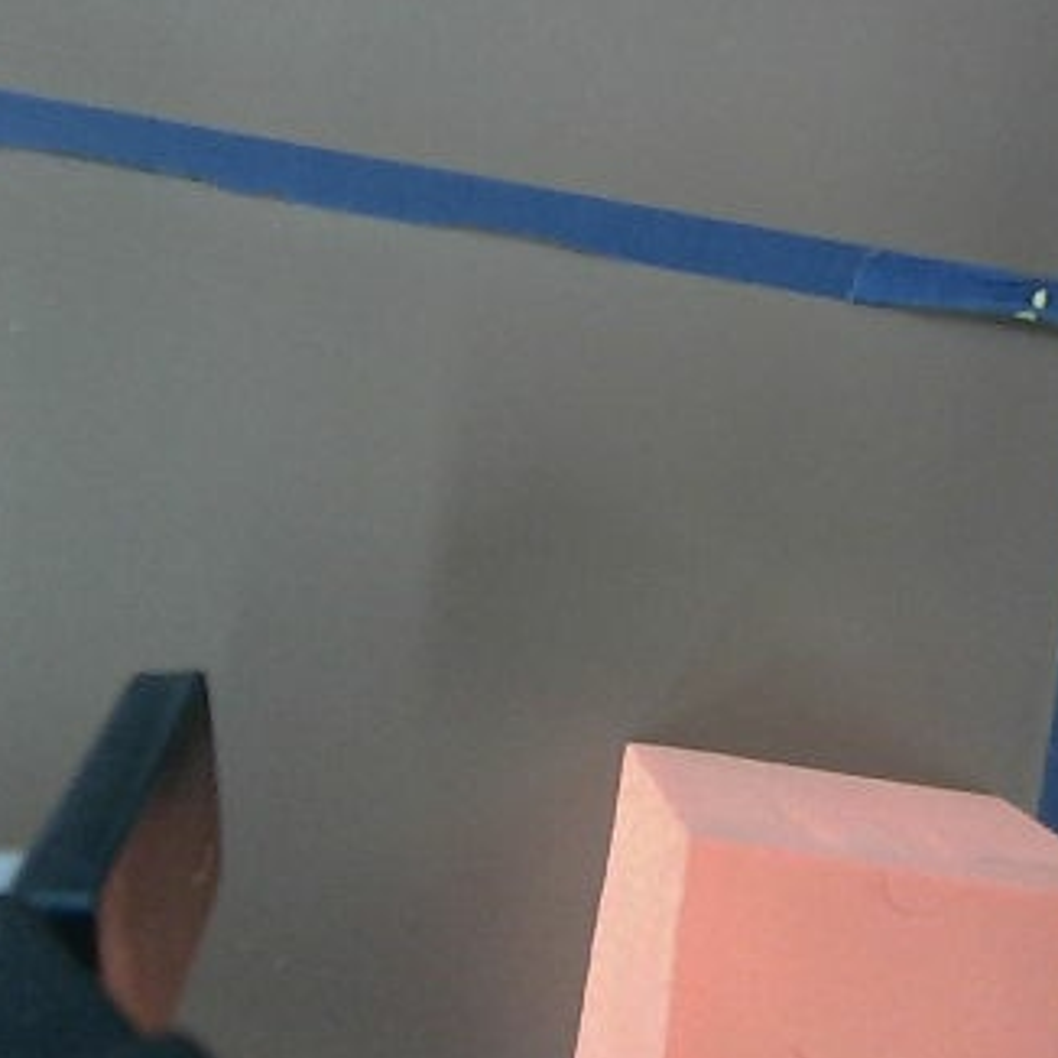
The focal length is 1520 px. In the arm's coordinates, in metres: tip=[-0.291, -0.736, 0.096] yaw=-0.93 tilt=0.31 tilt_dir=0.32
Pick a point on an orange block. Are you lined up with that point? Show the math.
Orange block: pixel (835, 955)
Going straight down, the gripper lands at: (583, 639)
Error right in the picture ≈ 0.025 m
Error up in the picture ≈ -0.034 m
Picture right, in the arm's axes = (cos(yaw), sin(yaw)) = (cos(-0.93), sin(-0.93)) = (0.598, -0.802)
Picture up, in the arm's axes = (-sin(yaw), cos(yaw)) = (0.802, 0.598)
Move = error right × picture right + error up × picture up = 0.025 × (0.598, -0.802) + (-0.034) × (0.802, 0.598) = (-0.012, -0.040) m
Target = tip + move = (-0.291, -0.736) + (-0.012, -0.040) = (-0.303, -0.776) m
Length of the move = √((-0.012)² + (-0.040)²) = 0.042 m
Lined up (within 0.02 m)? 0.042 ≥ 0.02, so no
